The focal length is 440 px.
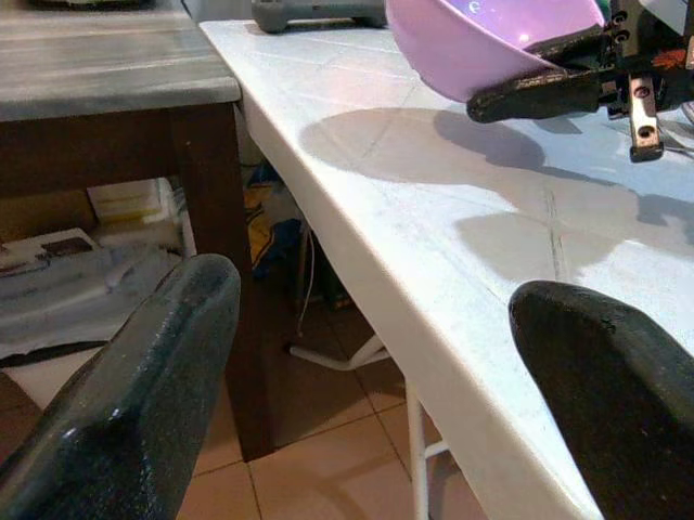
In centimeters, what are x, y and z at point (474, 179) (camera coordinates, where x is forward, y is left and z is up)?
(25.7, -7.1, 4.7)

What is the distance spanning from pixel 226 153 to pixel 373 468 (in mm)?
665

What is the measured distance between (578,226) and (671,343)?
16.8 cm

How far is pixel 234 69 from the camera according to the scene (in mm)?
426

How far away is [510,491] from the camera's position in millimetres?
135

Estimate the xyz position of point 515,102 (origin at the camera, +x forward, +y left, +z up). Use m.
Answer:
(0.239, -0.089, 0.086)

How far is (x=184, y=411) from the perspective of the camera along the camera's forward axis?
0.070m

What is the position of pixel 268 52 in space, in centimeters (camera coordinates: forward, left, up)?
(48.9, 9.3, 23.1)

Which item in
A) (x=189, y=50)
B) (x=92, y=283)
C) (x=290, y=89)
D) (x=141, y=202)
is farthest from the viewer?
(x=141, y=202)

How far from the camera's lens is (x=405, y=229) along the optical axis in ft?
0.697

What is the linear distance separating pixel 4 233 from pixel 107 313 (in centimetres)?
28.1

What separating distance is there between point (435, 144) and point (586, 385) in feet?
0.794

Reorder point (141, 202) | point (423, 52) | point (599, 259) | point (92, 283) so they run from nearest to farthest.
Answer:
point (599, 259)
point (423, 52)
point (92, 283)
point (141, 202)

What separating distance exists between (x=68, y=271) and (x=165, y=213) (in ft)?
0.721

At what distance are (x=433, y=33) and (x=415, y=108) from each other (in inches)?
4.67

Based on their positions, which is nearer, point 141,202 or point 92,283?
point 92,283

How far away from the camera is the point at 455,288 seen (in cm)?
17.9

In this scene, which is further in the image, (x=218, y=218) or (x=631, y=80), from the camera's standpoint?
(x=218, y=218)

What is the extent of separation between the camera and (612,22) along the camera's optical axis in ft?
0.711

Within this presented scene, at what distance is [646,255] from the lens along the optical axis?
0.665 ft

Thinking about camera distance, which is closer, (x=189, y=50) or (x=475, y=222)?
(x=475, y=222)

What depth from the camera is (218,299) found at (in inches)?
3.29

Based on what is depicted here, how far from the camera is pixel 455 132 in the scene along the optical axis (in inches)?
12.33
